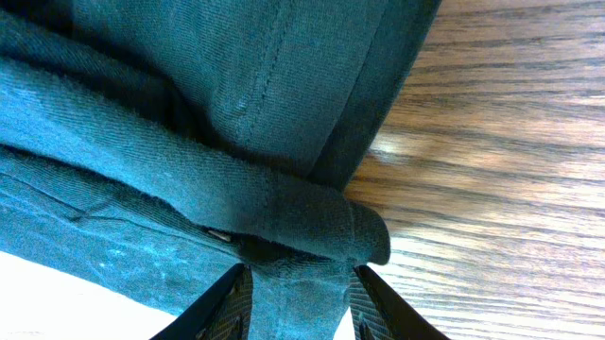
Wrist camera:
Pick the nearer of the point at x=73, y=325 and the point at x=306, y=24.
the point at x=306, y=24
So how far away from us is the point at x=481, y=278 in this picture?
104 mm
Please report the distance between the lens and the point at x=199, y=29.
76 mm
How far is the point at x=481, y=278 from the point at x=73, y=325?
232 mm
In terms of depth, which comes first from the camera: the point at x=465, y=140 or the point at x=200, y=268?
the point at x=465, y=140
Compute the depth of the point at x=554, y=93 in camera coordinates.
71 mm
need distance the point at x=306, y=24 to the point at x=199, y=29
27 mm
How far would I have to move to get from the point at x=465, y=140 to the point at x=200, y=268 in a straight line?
102 mm
